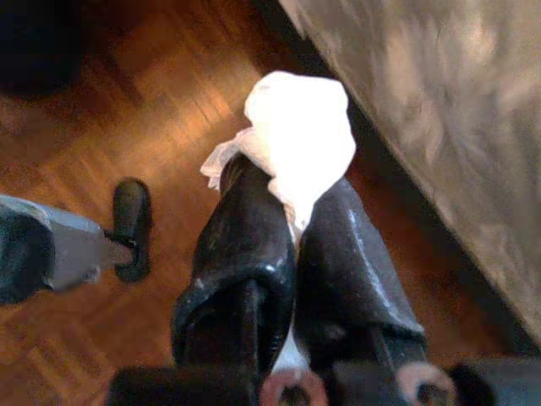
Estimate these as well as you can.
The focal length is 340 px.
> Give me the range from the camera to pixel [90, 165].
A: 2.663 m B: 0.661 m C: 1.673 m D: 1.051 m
B
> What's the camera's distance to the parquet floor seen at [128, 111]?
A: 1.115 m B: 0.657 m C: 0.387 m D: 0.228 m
B
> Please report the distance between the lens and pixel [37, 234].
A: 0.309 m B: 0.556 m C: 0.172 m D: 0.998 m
A
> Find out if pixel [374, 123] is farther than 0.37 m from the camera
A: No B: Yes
B
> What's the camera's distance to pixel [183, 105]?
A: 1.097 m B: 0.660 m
B
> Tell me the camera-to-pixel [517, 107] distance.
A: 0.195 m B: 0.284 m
B
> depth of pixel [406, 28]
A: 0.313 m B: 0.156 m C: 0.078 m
A
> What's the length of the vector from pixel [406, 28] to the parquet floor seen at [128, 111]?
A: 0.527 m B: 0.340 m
A
